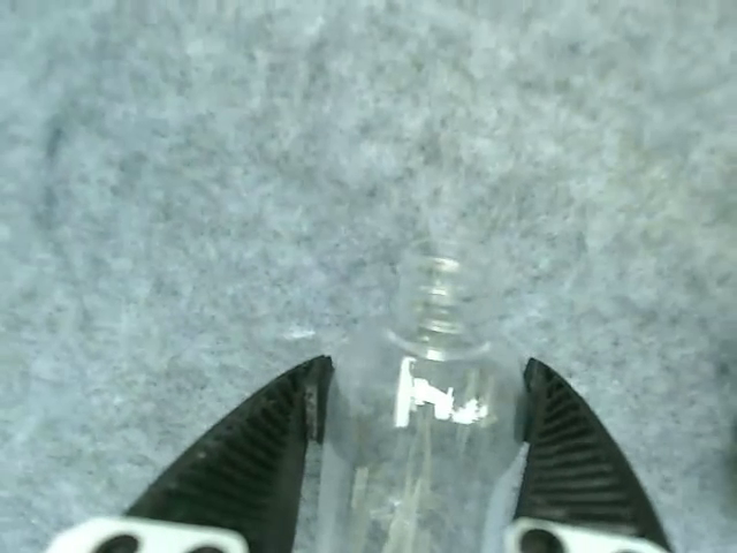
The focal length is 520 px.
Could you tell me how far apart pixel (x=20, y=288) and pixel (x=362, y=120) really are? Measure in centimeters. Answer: Roughly 9.0 centimeters in a straight line.
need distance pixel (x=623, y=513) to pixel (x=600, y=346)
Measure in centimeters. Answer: That's roughly 5.3 centimeters.
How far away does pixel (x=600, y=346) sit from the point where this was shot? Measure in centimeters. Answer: It's roughly 12.7 centimeters from the lens.
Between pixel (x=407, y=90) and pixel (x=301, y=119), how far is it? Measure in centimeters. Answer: Close to 2.3 centimeters.
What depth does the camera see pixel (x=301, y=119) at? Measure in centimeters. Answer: Approximately 11.1 centimeters.
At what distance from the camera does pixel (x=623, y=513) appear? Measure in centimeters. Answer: 8.0 centimeters.
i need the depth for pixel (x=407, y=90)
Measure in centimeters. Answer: Pixel (x=407, y=90) sits about 10.8 centimeters away.
